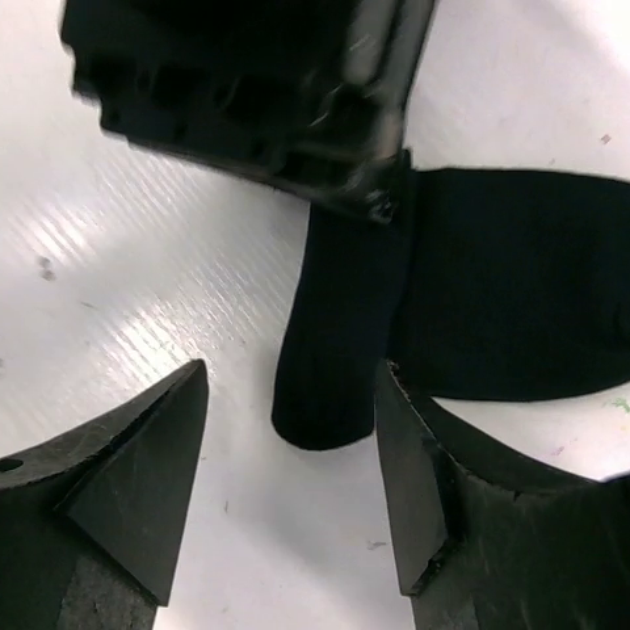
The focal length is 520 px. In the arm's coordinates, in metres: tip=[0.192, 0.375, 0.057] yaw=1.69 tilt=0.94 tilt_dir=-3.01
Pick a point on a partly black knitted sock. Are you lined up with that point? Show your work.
Partly black knitted sock: at (557, 285)
Spot straight below the gripper: (295, 370)
Offset right in the image ≈ 0.096 m
Offset up in the image ≈ 0.032 m
Image right, in the arm's axes = (cos(yaw), sin(yaw)) = (cos(1.69), sin(1.69)) = (-0.119, 0.993)
Image up, in the arm's axes = (-sin(yaw), cos(yaw)) = (-0.993, -0.119)
Move = offset right · image right + offset up · image up = 0.096 · (-0.119, 0.993) + 0.032 · (-0.993, -0.119) = (-0.043, 0.092) m
Goal = tip + move = (0.192, 0.375) + (-0.043, 0.092) = (0.149, 0.467) m
Distance to move = √((-0.043)² + 0.092²) = 0.102 m
Lined up (within 0.02 m)? 0.102 ≥ 0.02, so no
